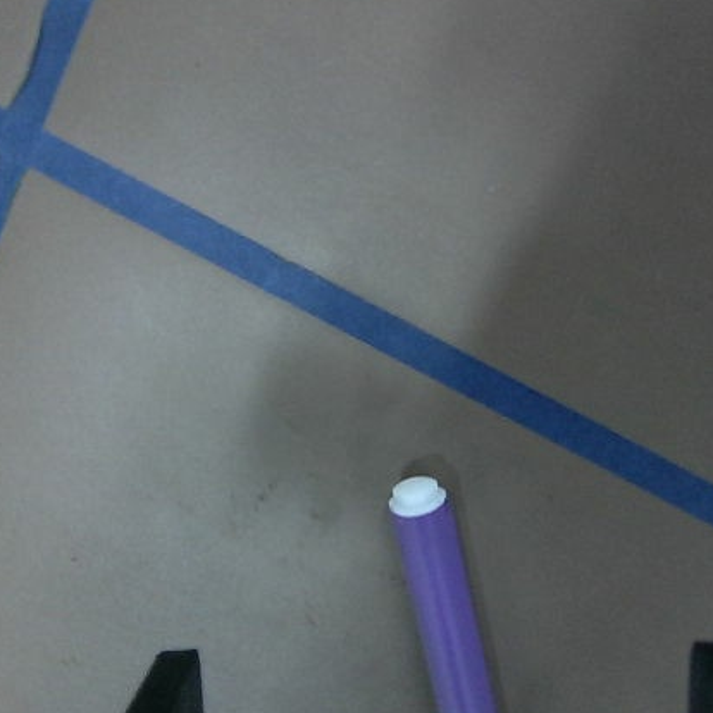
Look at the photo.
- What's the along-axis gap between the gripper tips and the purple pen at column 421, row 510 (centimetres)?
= 4.3
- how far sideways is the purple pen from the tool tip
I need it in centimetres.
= 0.2 to the left
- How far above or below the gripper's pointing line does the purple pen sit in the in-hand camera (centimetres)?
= 1.9 up
